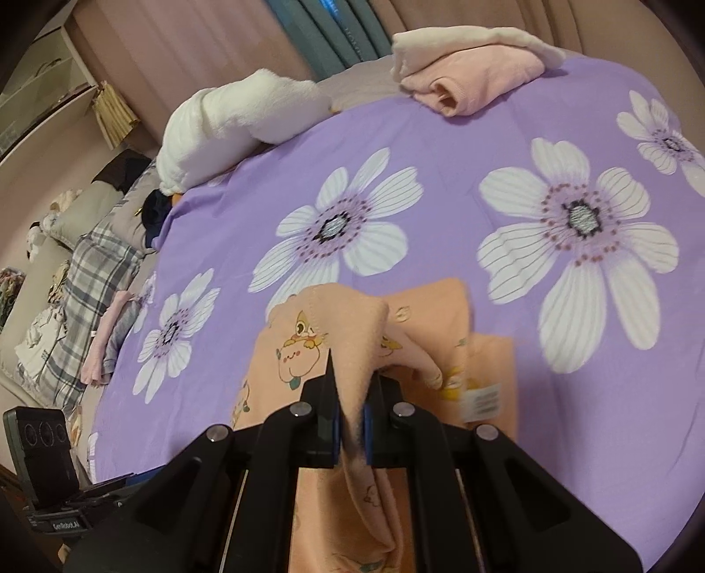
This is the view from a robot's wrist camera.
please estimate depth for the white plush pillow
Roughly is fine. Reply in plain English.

The distance between the camera and the white plush pillow comes out to 40 cm.

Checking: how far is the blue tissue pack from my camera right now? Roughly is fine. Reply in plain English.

No blue tissue pack in view, so I can't say.

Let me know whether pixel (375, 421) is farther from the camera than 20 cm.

no

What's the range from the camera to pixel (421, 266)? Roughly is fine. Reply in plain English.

Seen from the camera, pixel (421, 266) lies at a depth of 24 cm.

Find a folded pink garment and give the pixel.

(476, 75)

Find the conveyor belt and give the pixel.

I don't see any conveyor belt in this image.

